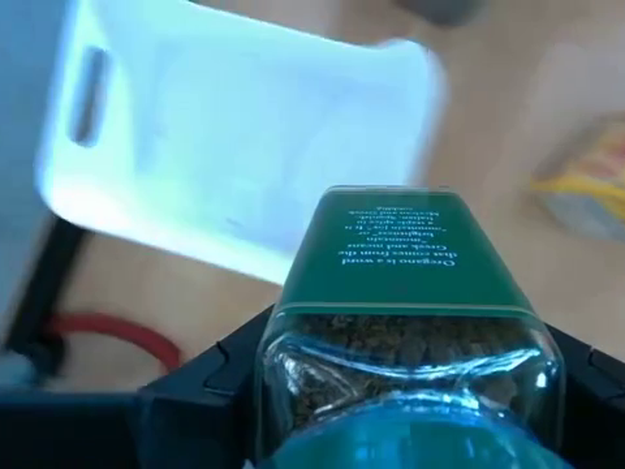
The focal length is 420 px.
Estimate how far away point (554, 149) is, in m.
0.287
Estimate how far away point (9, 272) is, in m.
0.323
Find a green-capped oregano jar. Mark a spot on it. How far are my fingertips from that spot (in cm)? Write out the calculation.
Where the fingertips would meet: at (387, 312), depth ≈ 11.0 cm
Green-capped oregano jar: at (406, 331), depth ≈ 6.5 cm
Ahead = object depth − fingertip depth = 6.5 − 11.0 = -4.5 cm
Right of the fingertips ≈ -0.1 cm
Down from the fingertips ≈ -0.5 cm
Straight-line distance = √(ahead² + right² + down²) = √((-4.5)² + (-0.1)² + (-0.5)²) = 4.5 cm
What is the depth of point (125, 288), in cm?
31.7
